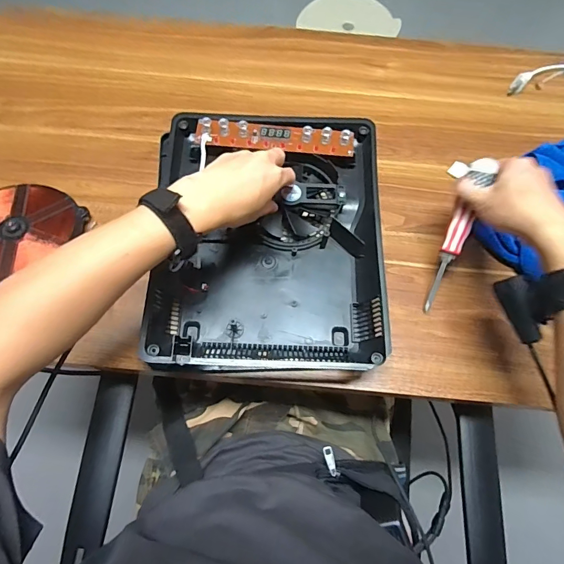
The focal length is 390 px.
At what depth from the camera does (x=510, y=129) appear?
63.8 cm

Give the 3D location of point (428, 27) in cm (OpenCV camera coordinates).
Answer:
(67.6, -117.3, 194.8)

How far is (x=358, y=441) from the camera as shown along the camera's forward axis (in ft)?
1.894

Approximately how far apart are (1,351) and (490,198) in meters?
0.473

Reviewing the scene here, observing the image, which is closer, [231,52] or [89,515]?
[89,515]

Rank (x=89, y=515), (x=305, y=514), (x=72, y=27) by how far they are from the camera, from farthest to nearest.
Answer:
1. (x=72, y=27)
2. (x=89, y=515)
3. (x=305, y=514)

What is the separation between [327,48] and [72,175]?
0.458m

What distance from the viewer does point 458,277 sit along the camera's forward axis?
53.5 centimetres

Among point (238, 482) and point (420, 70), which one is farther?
point (420, 70)

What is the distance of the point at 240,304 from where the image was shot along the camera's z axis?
1.576 ft

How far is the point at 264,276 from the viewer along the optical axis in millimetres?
495

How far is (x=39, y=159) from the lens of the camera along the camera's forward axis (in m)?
0.568

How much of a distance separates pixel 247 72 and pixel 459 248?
1.421 feet

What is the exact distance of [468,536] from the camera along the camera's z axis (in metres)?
0.490

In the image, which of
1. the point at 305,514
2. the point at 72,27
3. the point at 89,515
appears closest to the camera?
the point at 305,514

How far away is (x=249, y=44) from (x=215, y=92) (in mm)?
114

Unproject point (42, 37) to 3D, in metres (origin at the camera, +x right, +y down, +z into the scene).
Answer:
(-0.364, -0.368, 0.614)

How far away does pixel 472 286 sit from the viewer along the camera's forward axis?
1.729ft

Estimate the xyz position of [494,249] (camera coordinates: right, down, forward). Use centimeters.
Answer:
(28.7, -4.1, 54.6)

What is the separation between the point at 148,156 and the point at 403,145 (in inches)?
14.82

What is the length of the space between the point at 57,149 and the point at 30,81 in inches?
4.76

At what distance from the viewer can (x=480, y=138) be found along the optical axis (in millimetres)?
624

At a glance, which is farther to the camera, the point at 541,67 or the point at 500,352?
the point at 541,67
